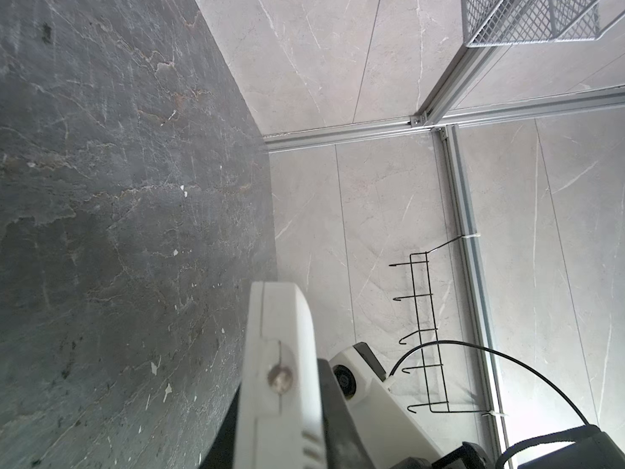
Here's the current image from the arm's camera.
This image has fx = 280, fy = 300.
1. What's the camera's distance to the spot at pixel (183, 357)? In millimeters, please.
Roughly 217 mm from the viewpoint.
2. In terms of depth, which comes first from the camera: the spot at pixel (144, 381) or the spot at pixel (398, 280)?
The spot at pixel (144, 381) is the nearer one.
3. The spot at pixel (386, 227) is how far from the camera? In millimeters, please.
Its depth is about 761 mm.
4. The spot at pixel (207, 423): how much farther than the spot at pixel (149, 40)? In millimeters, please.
56 mm, approximately.
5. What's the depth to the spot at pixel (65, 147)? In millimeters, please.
It's about 121 mm away.
